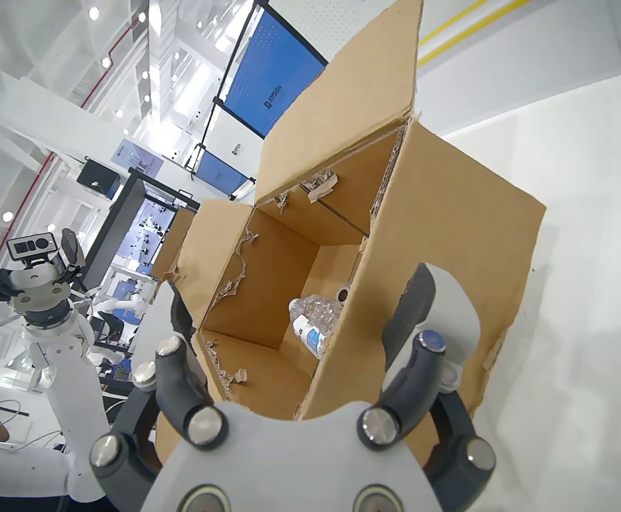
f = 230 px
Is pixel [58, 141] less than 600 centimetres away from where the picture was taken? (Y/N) Y
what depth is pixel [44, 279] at approximately 32.3 centimetres
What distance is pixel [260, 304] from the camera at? approximately 44.0 centimetres
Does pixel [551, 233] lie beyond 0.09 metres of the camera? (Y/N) Y
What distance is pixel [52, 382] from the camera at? approximately 37.9 centimetres
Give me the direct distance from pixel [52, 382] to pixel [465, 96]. approximately 182.2 centimetres
